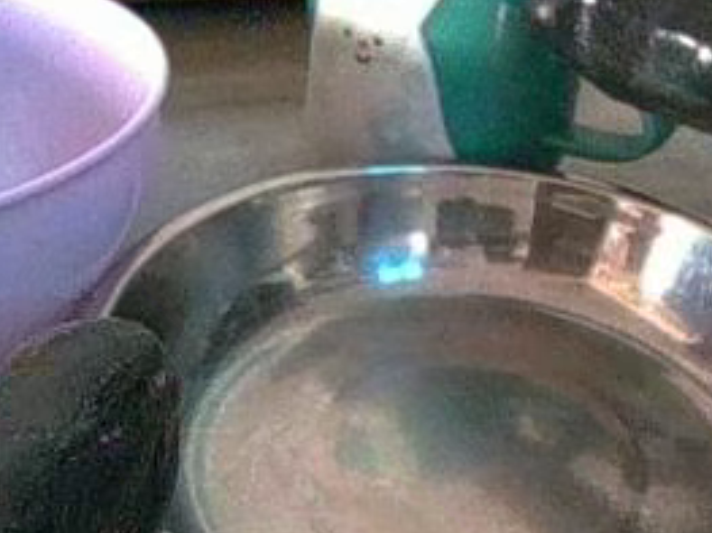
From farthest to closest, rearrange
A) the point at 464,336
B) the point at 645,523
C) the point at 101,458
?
the point at 464,336 > the point at 645,523 > the point at 101,458

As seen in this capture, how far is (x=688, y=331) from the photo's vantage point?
0.246m

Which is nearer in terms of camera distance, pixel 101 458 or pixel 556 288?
pixel 101 458

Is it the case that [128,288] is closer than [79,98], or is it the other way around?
[128,288]

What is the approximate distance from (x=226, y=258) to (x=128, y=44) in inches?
2.25

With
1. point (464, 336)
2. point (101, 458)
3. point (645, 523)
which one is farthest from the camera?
point (464, 336)

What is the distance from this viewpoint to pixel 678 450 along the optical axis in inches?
8.76

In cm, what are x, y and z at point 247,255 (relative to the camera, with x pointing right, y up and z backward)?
(-2.3, 0.2, -24.3)

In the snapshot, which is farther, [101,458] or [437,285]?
[437,285]

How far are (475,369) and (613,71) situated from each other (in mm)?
75

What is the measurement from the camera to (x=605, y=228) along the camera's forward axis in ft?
0.845

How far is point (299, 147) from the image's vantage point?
32.4 cm

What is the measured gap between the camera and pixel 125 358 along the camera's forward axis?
0.303ft

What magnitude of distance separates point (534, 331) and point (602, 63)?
63 mm

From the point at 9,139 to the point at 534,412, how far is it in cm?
13.8

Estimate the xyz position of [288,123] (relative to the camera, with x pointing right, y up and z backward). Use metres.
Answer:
(-0.020, 0.043, -0.338)

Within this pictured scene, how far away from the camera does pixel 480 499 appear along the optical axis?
209 mm

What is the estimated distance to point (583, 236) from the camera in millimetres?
259

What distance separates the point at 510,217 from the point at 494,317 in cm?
2.5

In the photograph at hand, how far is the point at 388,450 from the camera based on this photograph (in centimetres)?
22.0

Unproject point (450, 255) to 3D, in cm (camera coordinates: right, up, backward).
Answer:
(2.3, 0.3, -26.2)

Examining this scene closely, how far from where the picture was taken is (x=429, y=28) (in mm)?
272
